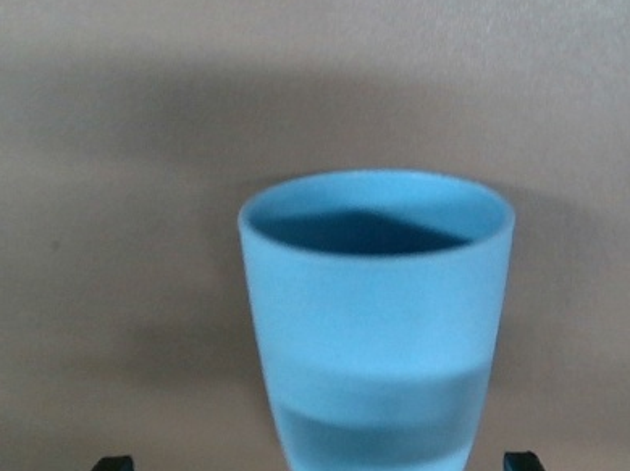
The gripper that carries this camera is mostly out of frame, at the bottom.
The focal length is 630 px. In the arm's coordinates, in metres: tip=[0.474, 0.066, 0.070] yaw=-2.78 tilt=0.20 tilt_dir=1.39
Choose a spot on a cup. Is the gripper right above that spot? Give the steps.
Cup: pixel (378, 349)
Where the gripper would land: (333, 421)
Gap right in the picture ≈ 0.014 m
Gap up in the picture ≈ 0.026 m
Picture right, in the arm's axes = (cos(yaw), sin(yaw)) = (cos(-2.78), sin(-2.78)) = (-0.935, -0.354)
Picture up, in the arm's axes = (-sin(yaw), cos(yaw)) = (0.354, -0.935)
Move = gap right × picture right + gap up × picture up = 0.014 × (-0.935, -0.354) + 0.026 × (0.354, -0.935) = (-0.004, -0.029) m
New position = tip + move = (0.474, 0.066) + (-0.004, -0.029) = (0.470, 0.037) m
Distance to move = √((-0.004)² + (-0.029)²) = 0.029 m
Lined up (within 0.02 m)? 0.029 ≥ 0.02, so no
